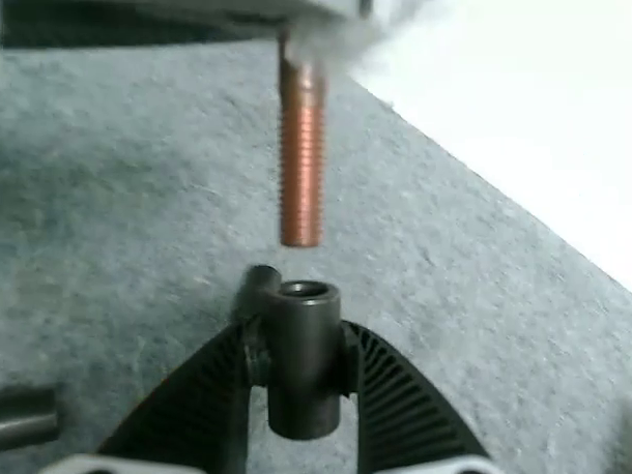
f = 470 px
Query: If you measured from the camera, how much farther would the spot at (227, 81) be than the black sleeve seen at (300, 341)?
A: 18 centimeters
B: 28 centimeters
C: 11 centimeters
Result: B
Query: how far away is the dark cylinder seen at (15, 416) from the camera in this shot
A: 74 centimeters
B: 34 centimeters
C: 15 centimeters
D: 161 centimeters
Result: C
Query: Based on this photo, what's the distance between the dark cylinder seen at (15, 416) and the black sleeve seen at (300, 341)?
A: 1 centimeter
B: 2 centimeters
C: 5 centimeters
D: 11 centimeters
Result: D
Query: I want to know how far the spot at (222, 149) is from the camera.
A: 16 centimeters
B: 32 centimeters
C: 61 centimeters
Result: B
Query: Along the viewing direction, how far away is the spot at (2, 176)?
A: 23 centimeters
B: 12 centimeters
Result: A
